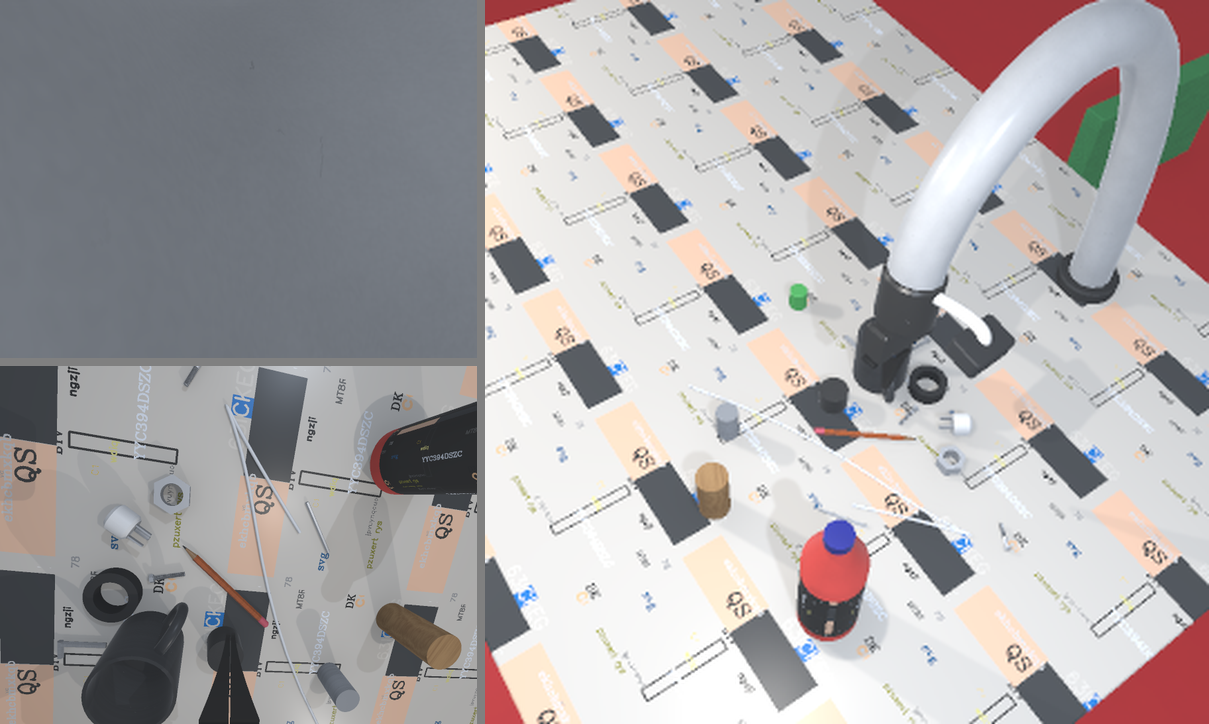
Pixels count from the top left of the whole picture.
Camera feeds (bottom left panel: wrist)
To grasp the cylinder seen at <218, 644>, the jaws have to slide left.
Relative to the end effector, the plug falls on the left.
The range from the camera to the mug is 0.261 m.
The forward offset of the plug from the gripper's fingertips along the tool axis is 0.075 m.
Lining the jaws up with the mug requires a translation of 0.098 m to the left and 0.102 m down.
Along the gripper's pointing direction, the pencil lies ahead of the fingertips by 0.107 m.
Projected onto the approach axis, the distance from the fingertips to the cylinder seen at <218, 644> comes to 0.083 m.
